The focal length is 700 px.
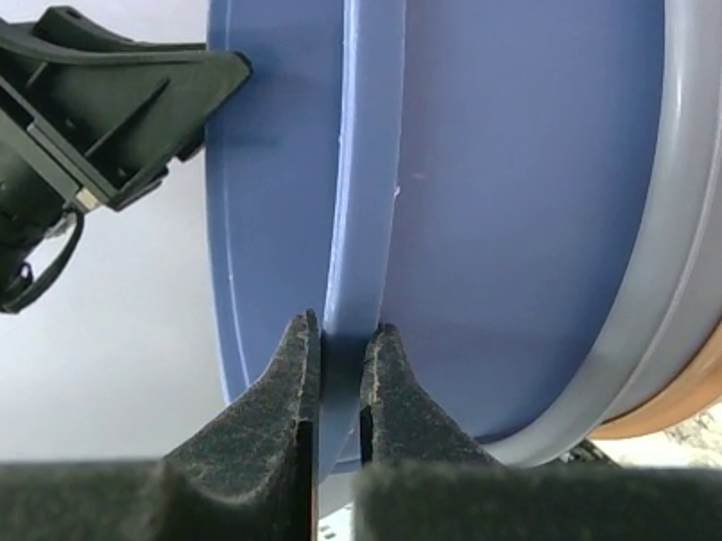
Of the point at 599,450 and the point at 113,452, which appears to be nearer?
the point at 599,450

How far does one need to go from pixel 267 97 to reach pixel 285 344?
227 millimetres

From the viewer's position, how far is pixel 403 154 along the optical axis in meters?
0.14

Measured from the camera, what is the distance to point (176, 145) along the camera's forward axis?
30.4 centimetres

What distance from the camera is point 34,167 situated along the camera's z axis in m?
0.30

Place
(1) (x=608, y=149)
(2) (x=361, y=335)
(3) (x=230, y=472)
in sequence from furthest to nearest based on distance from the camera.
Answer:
1. (1) (x=608, y=149)
2. (2) (x=361, y=335)
3. (3) (x=230, y=472)

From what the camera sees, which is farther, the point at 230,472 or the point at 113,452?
the point at 113,452

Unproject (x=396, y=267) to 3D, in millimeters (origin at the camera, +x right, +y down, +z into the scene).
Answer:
(7, -1, 142)

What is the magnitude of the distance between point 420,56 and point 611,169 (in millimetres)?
53

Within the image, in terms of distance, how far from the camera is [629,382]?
0.17m

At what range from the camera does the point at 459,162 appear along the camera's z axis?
0.464 feet

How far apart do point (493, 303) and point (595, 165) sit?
0.125 ft

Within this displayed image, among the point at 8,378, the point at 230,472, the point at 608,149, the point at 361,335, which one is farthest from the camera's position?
the point at 8,378

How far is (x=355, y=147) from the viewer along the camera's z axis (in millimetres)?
127

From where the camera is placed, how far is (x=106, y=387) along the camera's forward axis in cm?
70.6

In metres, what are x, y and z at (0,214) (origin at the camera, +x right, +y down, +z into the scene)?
(-0.166, -0.026, 0.326)

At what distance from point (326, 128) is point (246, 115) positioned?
39 millimetres

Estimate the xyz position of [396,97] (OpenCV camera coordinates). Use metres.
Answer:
(0.007, -0.031, 0.126)

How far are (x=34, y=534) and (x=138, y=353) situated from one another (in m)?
0.71

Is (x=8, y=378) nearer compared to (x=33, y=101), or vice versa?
(x=33, y=101)

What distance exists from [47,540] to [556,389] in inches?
6.20

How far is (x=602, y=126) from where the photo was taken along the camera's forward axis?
152mm

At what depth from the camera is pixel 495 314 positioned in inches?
6.16
